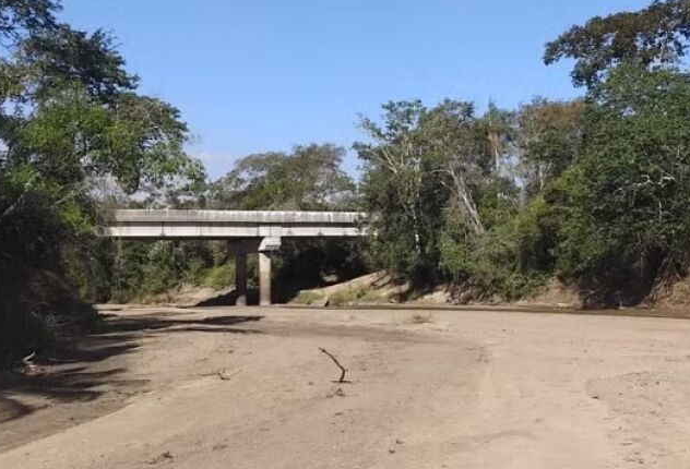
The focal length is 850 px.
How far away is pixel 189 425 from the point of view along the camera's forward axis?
1189cm

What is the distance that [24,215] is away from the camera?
23.5 meters

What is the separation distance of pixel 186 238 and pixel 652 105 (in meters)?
38.6

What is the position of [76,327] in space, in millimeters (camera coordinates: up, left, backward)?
(-2968, 8531, -27528)

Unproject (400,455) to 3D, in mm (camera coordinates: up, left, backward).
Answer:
(-2502, -627, -9637)

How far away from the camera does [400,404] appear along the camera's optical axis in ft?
43.9

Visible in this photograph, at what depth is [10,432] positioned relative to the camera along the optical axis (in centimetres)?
1189

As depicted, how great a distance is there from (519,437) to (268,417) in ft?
12.4

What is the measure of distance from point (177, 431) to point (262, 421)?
1202 millimetres

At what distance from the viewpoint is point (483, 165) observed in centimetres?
5971

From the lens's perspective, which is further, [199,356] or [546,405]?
[199,356]

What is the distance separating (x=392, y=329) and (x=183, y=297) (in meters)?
49.1

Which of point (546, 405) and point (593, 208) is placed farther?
point (593, 208)

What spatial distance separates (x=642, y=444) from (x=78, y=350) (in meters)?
16.5

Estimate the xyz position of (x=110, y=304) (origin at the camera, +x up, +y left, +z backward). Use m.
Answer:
(-5.14, 17.11, -63.02)

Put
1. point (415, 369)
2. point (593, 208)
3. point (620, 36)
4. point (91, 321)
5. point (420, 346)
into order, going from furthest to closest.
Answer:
point (620, 36)
point (593, 208)
point (91, 321)
point (420, 346)
point (415, 369)

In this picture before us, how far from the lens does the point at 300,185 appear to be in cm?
7619

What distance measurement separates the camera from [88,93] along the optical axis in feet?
122

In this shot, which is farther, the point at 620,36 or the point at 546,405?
the point at 620,36

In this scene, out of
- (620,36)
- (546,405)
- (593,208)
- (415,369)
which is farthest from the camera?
(620,36)

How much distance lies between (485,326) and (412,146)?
89.9ft

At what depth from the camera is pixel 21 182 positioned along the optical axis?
23.7 meters

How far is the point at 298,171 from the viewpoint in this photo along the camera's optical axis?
80.0 m
